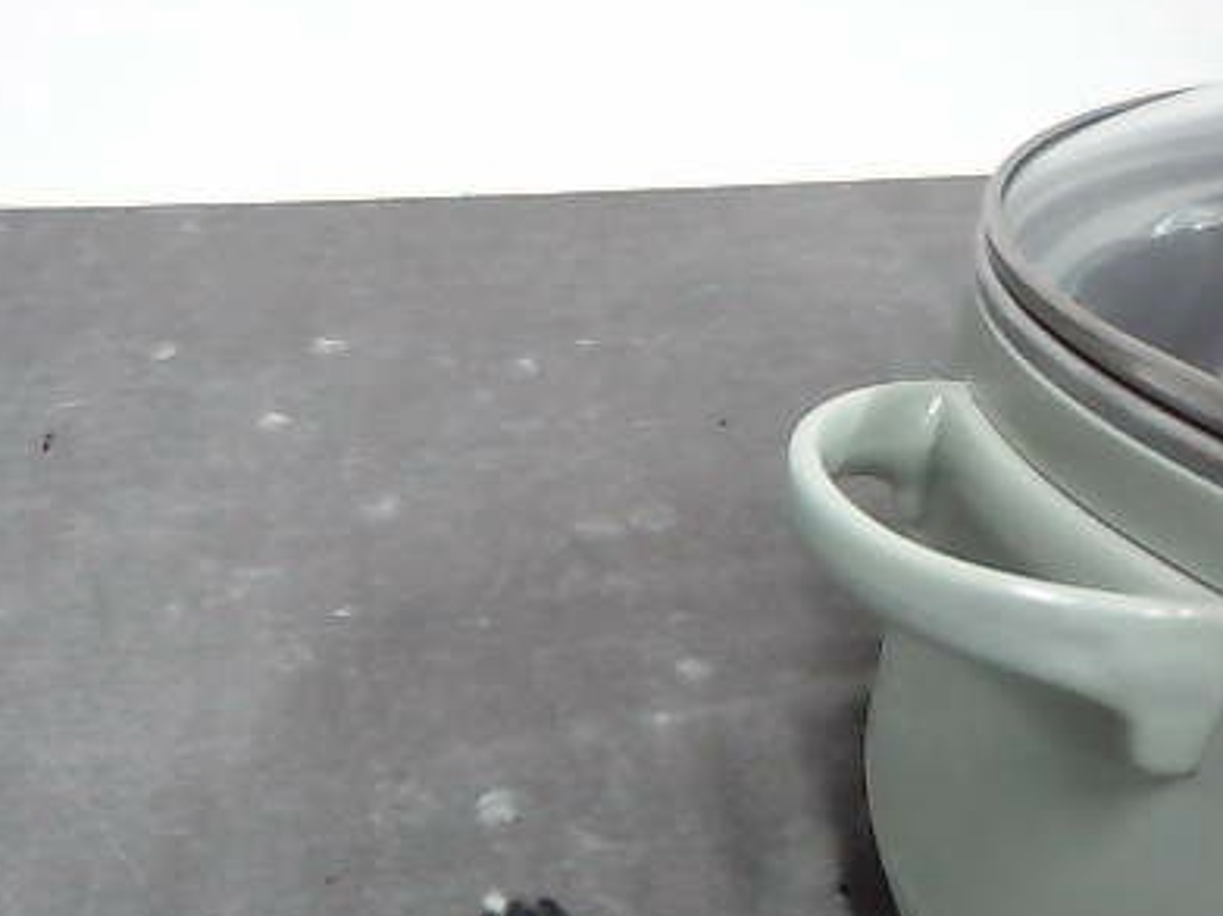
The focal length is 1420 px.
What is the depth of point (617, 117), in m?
0.70
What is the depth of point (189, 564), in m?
0.42
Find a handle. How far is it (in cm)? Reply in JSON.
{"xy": [1149, 642], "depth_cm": 16.7}
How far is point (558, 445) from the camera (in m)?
0.48
